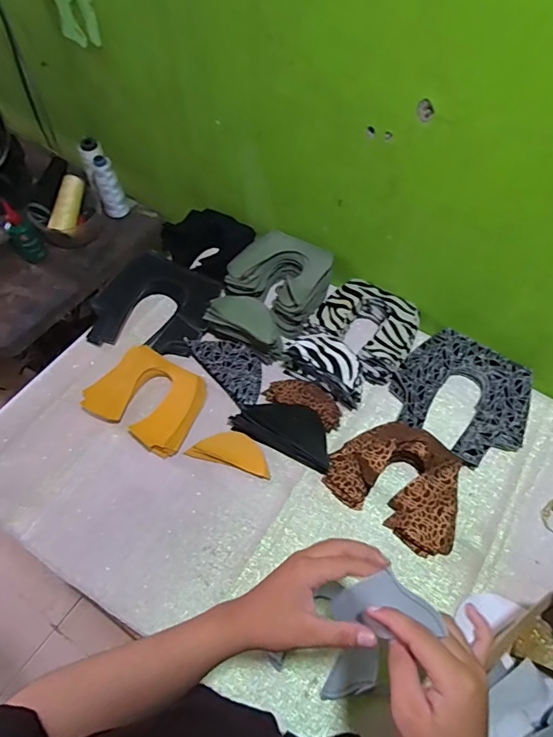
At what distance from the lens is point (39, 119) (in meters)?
0.982

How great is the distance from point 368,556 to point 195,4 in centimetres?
70.9

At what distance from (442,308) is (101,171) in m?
0.650

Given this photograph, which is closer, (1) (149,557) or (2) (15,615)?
(1) (149,557)

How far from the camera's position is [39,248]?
863 millimetres

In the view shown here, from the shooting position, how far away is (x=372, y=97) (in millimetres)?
553

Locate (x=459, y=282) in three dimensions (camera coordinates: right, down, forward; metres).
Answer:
(0.270, -0.126, 0.674)

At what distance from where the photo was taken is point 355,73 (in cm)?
54.6

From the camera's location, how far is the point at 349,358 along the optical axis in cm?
65.9

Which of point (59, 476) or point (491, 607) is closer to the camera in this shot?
point (491, 607)

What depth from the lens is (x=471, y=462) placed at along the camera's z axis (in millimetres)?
628

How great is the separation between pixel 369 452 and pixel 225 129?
0.541 m

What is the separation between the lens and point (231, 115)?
0.715m

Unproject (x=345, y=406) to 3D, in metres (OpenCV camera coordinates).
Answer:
(0.106, 0.059, 0.704)

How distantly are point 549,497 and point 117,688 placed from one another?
58.1 cm

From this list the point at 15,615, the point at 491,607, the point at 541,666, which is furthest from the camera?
the point at 15,615

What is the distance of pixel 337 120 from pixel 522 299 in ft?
1.120

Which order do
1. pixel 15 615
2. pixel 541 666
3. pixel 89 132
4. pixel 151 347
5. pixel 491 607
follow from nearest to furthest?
pixel 541 666 → pixel 491 607 → pixel 151 347 → pixel 89 132 → pixel 15 615

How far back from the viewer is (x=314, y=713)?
0.507 meters

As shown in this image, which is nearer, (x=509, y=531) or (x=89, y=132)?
(x=509, y=531)

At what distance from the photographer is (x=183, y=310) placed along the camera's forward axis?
78.5 centimetres

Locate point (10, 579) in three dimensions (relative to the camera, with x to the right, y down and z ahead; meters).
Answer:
(-0.736, 0.586, 1.294)

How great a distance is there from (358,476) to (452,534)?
141 millimetres
